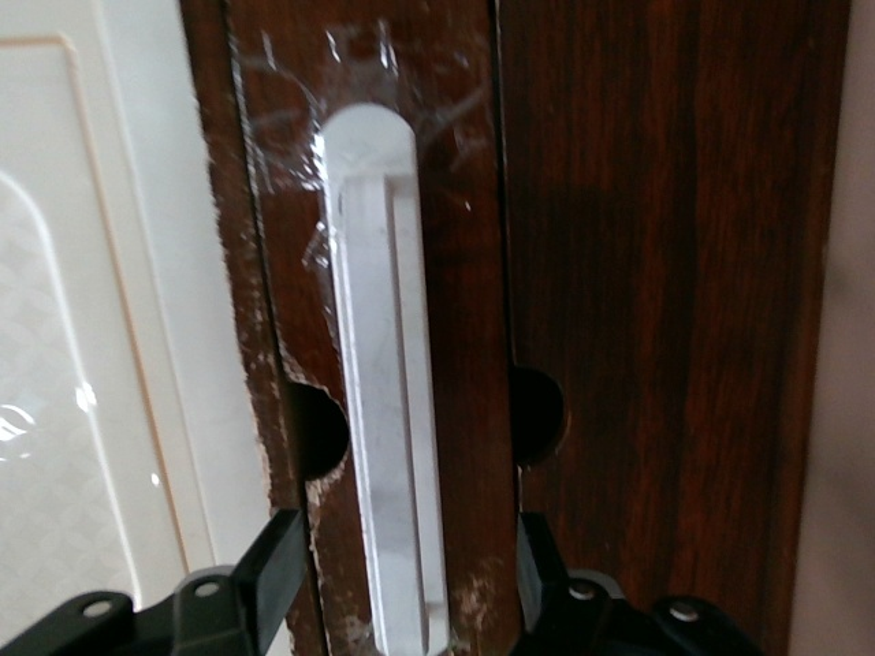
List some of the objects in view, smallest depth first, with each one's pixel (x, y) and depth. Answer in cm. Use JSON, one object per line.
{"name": "white door handle", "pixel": [372, 204], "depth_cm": 14.6}
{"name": "clear plastic tape", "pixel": [443, 89], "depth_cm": 16.9}
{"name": "dark wooden cabinet", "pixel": [625, 202], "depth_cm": 18.3}
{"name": "white door", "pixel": [130, 461], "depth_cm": 20.7}

